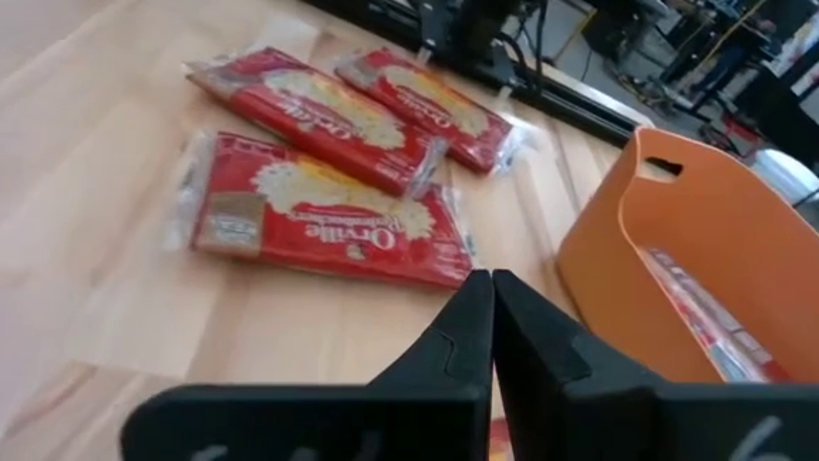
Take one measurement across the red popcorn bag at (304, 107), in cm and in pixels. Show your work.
Physical span ≈ 16.3 cm
Edges: (218, 60), (430, 176)
Span in the image = sqrt((430 - 218)^2 + (176 - 60)^2) = 242 px
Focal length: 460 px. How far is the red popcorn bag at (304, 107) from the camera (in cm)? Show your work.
Depth = focal length * physical span / span in the image = 460 * 16.3 / 242 = 31.0 cm
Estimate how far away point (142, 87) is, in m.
0.28
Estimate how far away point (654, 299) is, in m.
0.28
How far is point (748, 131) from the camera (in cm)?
392.6
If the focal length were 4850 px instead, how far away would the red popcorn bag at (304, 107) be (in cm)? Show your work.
Depth = focal length * physical span / span in the image = 4850 * 16.3 / 242 = 326.7 cm
